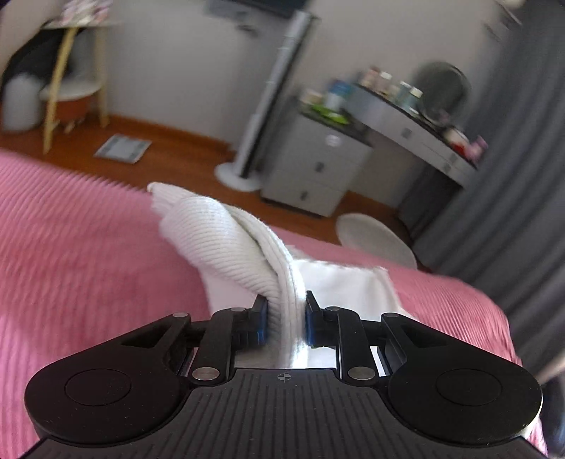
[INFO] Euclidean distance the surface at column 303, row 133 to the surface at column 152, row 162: 32.2 inches
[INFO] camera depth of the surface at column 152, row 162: 49.8 inches
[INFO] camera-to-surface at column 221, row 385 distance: 2.2 inches
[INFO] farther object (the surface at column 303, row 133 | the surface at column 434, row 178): the surface at column 434, row 178
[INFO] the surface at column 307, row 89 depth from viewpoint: 49.5 inches
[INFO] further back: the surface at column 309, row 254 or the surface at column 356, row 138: the surface at column 356, row 138
